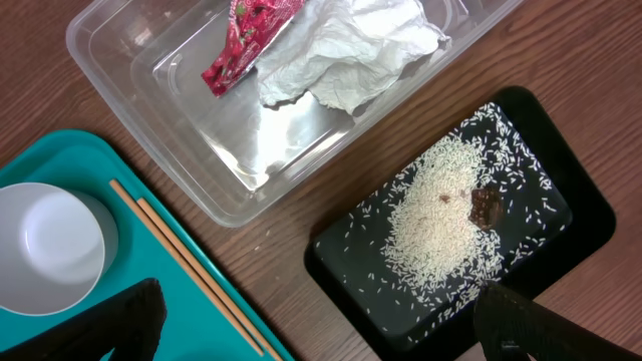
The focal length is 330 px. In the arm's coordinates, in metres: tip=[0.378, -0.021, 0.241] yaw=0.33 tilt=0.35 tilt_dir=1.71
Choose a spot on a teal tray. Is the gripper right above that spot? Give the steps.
Teal tray: pixel (70, 160)
Where the gripper would land: (302, 192)
Error right in the image ≈ -0.233 m
Error up in the image ≈ 0.032 m
Image right, in the arm's axes = (cos(yaw), sin(yaw)) = (cos(0.33), sin(0.33)) = (0.946, 0.324)
Image up, in the arm's axes = (-sin(yaw), cos(yaw)) = (-0.324, 0.946)
Move = error right × image right + error up × image up = -0.233 × (0.946, 0.324) + 0.032 × (-0.324, 0.946) = (-0.231, -0.045) m
New position = tip + move = (0.378, -0.021) + (-0.231, -0.045) = (0.147, -0.066) m
Length of the move = √((-0.231)² + (-0.045)²) = 0.235 m
Lined up (within 0.02 m)? 0.235 ≥ 0.02, so no
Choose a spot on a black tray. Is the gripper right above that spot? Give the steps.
Black tray: pixel (572, 245)
Where the gripper would land: (302, 192)
Error right in the image ≈ 0.290 m
Error up in the image ≈ -0.056 m
Image right, in the arm's axes = (cos(yaw), sin(yaw)) = (cos(0.33), sin(0.33)) = (0.946, 0.324)
Image up, in the arm's axes = (-sin(yaw), cos(yaw)) = (-0.324, 0.946)
Move = error right × image right + error up × image up = 0.290 × (0.946, 0.324) + (-0.056) × (-0.324, 0.946) = (0.292, 0.041) m
New position = tip + move = (0.378, -0.021) + (0.292, 0.041) = (0.670, 0.020) m
Length of the move = √(0.292² + 0.041²) = 0.295 m
Lined up (within 0.02 m)? 0.295 ≥ 0.02, so no
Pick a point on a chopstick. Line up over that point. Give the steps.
Chopstick: pixel (114, 184)
Where the gripper would land: (302, 192)
Error right in the image ≈ -0.189 m
Error up in the image ≈ 0.009 m
Image right, in the arm's axes = (cos(yaw), sin(yaw)) = (cos(0.33), sin(0.33)) = (0.946, 0.324)
Image up, in the arm's axes = (-sin(yaw), cos(yaw)) = (-0.324, 0.946)
Move = error right × image right + error up × image up = -0.189 × (0.946, 0.324) + 0.009 × (-0.324, 0.946) = (-0.182, -0.053) m
New position = tip + move = (0.378, -0.021) + (-0.182, -0.053) = (0.196, -0.074) m
Length of the move = √((-0.182)² + (-0.053)²) = 0.190 m
Already lined up (within 0.02 m)? 0.190 ≥ 0.02, so no
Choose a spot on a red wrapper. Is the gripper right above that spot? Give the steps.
Red wrapper: pixel (259, 16)
Where the gripper would land: (302, 192)
Error right in the image ≈ -0.039 m
Error up in the image ≈ 0.161 m
Image right, in the arm's axes = (cos(yaw), sin(yaw)) = (cos(0.33), sin(0.33)) = (0.946, 0.324)
Image up, in the arm's axes = (-sin(yaw), cos(yaw)) = (-0.324, 0.946)
Move = error right × image right + error up × image up = -0.039 × (0.946, 0.324) + 0.161 × (-0.324, 0.946) = (-0.089, 0.140) m
New position = tip + move = (0.378, -0.021) + (-0.089, 0.140) = (0.289, 0.119) m
Length of the move = √((-0.089)² + 0.140²) = 0.166 m
Lined up (within 0.02 m)? 0.166 ≥ 0.02, so no
